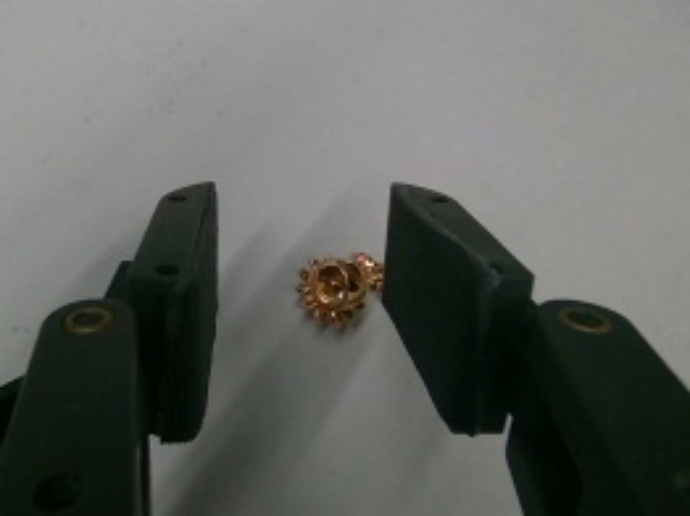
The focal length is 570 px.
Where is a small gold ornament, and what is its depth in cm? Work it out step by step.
Position in the image: (338, 283)
Edge pixels: (308, 313), (365, 255)
Size in pixels = sqrt((365 - 308)^2 + (313 - 255)^2) = 81 px
Real size ≈ 1.7 cm
Distance from the camera = focal length * real size / size in pixels = 570 * 1.7 / 81 = 12.0 cm
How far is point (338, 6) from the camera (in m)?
0.149
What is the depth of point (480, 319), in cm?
7.3
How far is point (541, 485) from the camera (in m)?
0.066
